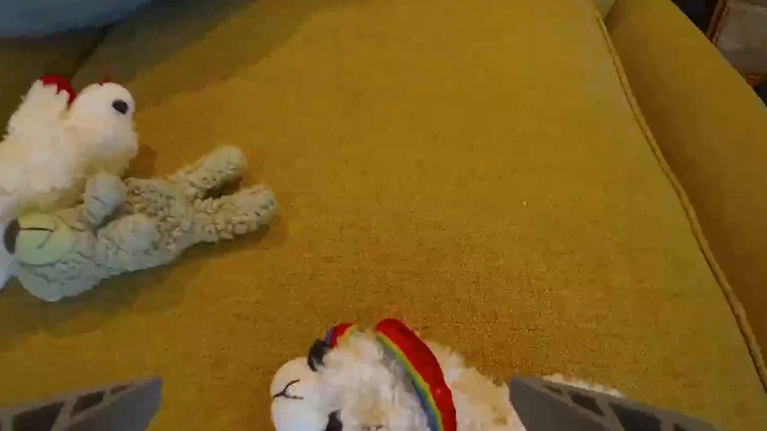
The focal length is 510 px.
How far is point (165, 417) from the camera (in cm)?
24.7
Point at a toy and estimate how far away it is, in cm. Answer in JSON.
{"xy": [68, 249], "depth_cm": 26.6}
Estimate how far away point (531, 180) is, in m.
0.35
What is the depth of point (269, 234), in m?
0.32
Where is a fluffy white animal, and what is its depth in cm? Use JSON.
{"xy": [64, 138], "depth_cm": 31.1}
